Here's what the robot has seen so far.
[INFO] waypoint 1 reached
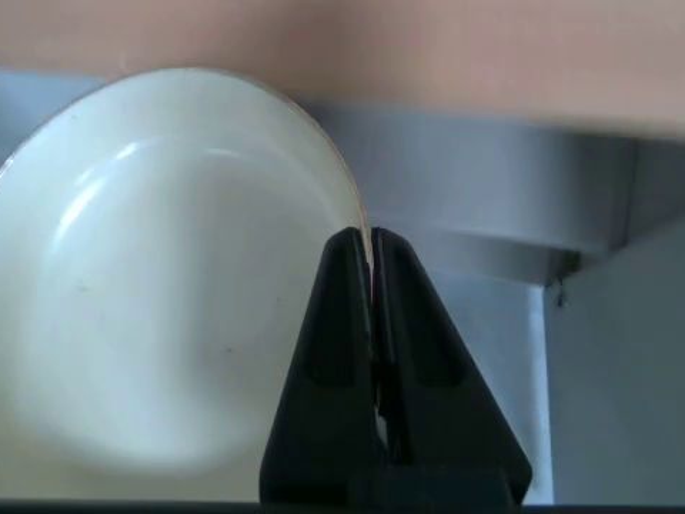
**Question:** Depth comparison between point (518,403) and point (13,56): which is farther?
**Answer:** point (518,403)

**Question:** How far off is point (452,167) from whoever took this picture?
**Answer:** about 57.1 centimeters

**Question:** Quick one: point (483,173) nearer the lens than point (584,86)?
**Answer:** no

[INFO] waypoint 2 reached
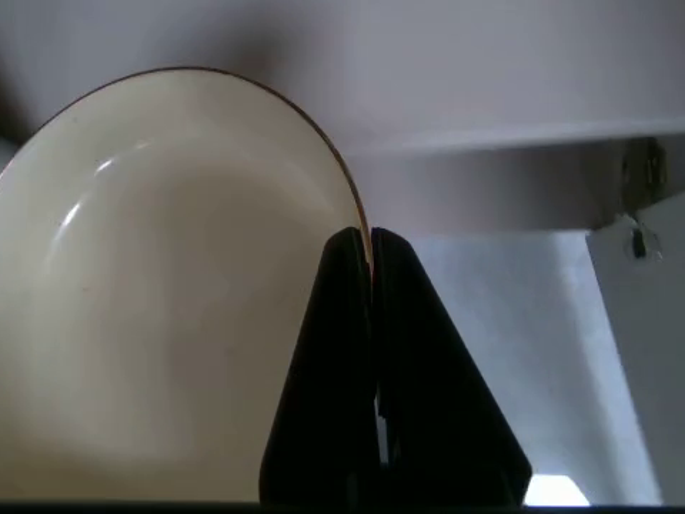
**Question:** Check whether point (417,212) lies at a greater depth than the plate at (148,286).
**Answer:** yes

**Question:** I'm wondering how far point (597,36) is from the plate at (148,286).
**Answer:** about 28.9 centimeters

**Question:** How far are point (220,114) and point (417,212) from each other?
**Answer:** about 42.2 centimeters

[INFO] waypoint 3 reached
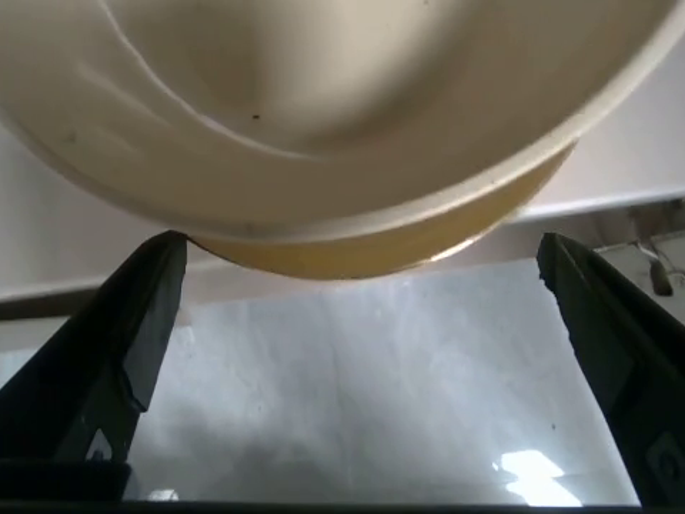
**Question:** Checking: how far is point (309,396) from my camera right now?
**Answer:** about 58.1 centimeters

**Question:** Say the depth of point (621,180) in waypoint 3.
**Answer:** about 18.5 centimeters

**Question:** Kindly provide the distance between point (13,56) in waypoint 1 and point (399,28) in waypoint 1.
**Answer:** about 21.8 centimeters

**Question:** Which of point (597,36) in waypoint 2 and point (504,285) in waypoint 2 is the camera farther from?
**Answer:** point (504,285) in waypoint 2

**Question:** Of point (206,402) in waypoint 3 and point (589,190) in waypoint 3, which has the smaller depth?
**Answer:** point (589,190) in waypoint 3

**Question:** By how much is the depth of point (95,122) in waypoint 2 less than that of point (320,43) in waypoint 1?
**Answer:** 4.7 centimeters

